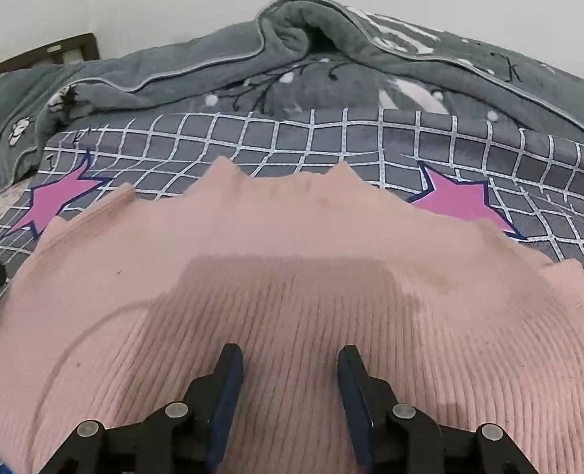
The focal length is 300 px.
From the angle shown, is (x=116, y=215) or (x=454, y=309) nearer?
(x=454, y=309)

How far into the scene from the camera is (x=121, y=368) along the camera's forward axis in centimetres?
10.5

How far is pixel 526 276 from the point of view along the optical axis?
0.142 m

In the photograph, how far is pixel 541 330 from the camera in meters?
0.105

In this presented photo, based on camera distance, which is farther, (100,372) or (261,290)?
(261,290)

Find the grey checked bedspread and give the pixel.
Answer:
(555, 218)

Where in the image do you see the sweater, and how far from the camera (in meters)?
(285, 336), 0.124 meters

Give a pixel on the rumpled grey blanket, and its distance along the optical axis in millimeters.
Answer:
[334,71], 341 millimeters

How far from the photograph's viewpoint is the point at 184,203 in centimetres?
22.6

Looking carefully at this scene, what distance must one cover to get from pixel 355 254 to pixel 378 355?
69 mm

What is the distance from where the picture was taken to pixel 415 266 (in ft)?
0.535

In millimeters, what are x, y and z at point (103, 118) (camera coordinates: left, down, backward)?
(293, -197, -388)

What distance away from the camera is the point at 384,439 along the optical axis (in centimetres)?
6.4

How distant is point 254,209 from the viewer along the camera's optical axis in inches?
8.44

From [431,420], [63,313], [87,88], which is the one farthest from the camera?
[87,88]

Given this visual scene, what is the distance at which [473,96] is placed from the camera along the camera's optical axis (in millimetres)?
305

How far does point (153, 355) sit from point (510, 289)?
0.186m

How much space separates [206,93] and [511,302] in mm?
424

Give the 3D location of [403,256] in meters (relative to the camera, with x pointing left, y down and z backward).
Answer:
(-0.066, 0.010, -0.171)

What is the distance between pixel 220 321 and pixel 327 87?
1.036 feet
